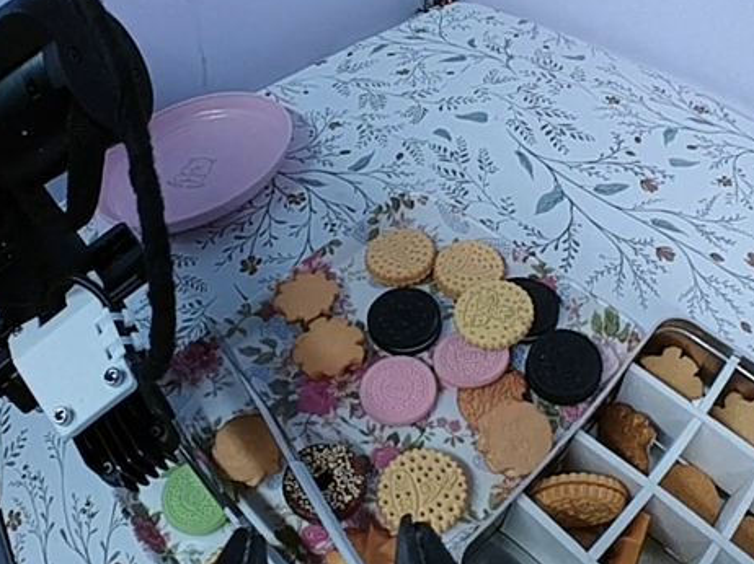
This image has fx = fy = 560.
Does the straight-line distance between the gripper's fingertips and the floral tray at pixel [319, 411] exceed 6 in? Reply YES or NO.
=> YES
Does the straight-line distance between the gripper's fingertips and the tan flower-shaped cookie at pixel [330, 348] exceed 20 in? Reply YES or NO.
=> NO
